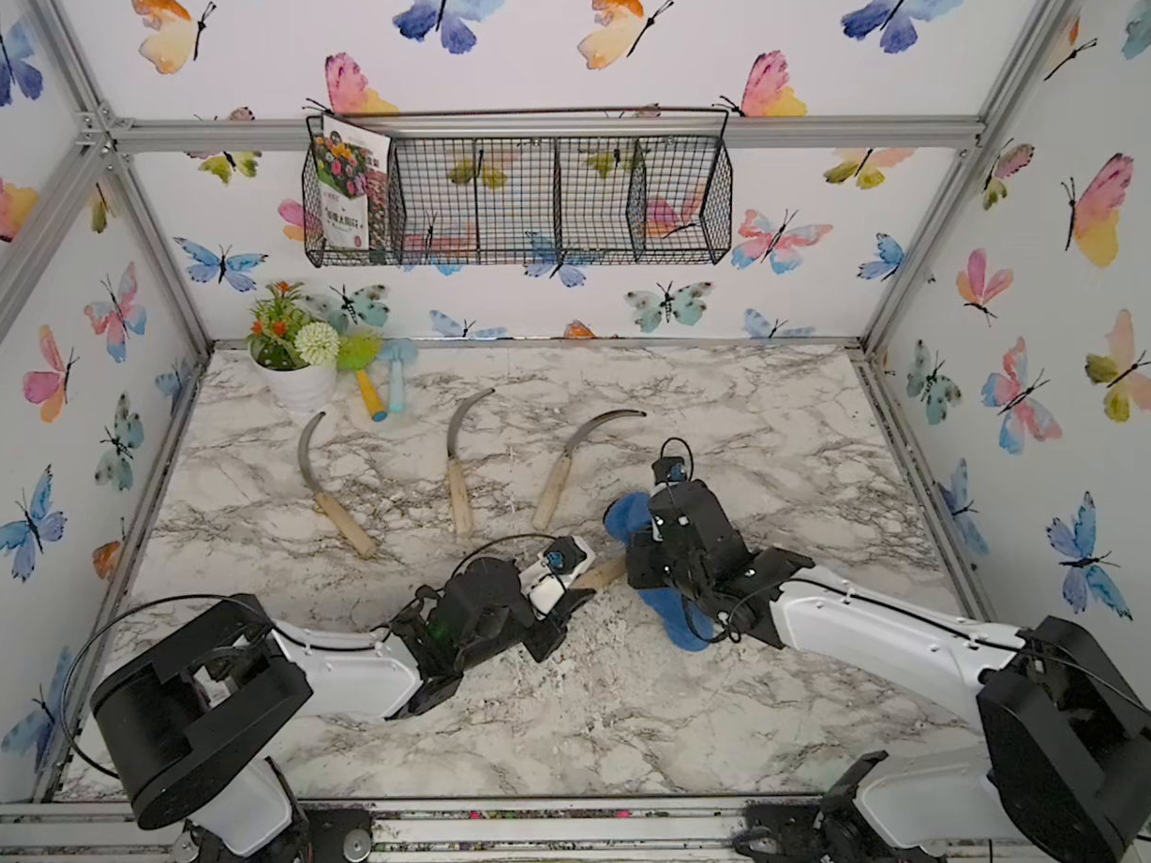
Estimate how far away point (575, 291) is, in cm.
119.9
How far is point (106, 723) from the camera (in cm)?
46.1
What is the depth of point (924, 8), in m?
0.85
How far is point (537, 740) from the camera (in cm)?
82.9
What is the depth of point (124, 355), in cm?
105.5
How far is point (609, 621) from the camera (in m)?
0.92
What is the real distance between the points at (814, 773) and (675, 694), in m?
0.17
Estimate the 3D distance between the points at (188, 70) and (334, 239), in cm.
27.2
